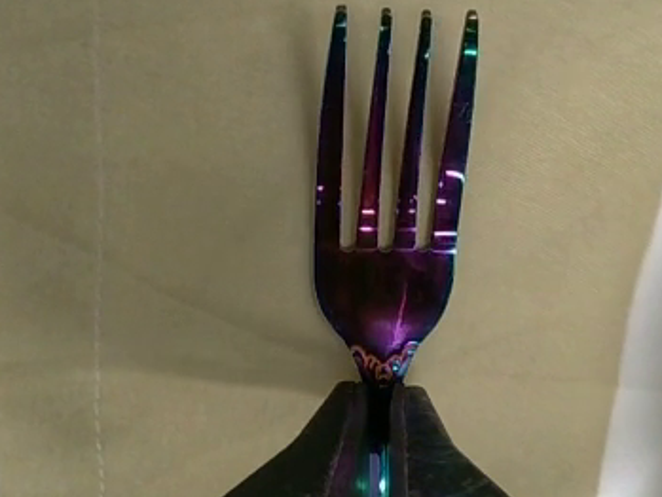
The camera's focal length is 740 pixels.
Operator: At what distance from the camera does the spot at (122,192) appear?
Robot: About 132 mm.
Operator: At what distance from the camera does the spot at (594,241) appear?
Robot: About 136 mm.
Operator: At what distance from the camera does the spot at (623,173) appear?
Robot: About 131 mm.
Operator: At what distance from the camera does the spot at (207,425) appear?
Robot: About 151 mm.
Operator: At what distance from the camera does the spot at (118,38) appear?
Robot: About 122 mm.
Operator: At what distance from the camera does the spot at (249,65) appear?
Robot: About 124 mm.
